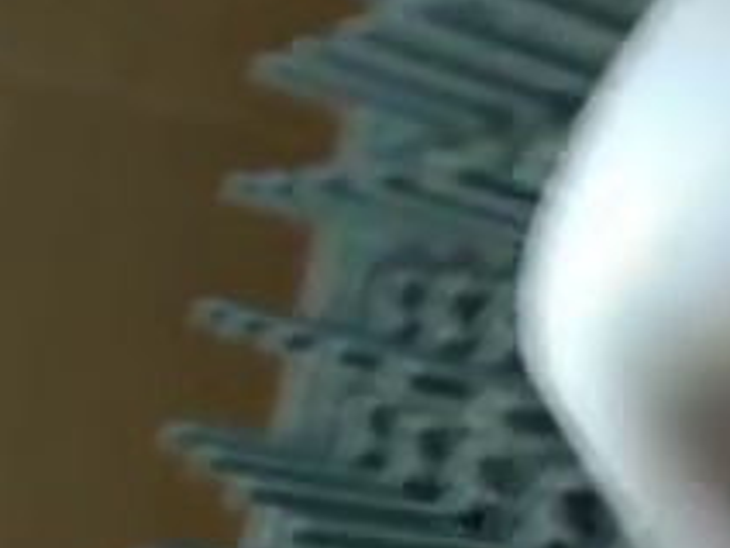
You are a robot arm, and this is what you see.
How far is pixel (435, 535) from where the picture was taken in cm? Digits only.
38.8

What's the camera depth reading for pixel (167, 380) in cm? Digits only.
64.3

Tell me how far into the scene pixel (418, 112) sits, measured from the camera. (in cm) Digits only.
46.5

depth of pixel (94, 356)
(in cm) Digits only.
62.7

